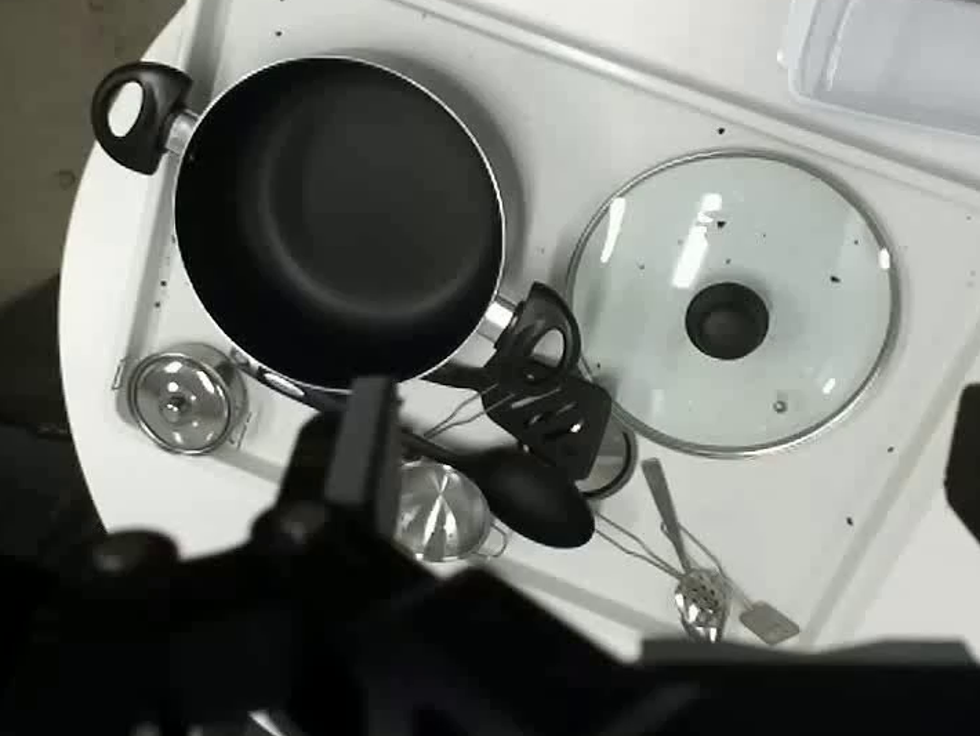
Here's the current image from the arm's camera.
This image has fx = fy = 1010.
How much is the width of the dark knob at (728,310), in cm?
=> About 6.0 cm.
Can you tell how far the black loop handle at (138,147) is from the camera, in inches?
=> About 29.5 in.
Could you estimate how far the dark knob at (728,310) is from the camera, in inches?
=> About 29.4 in.
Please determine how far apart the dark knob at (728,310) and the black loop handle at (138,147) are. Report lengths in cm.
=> About 45.2 cm.
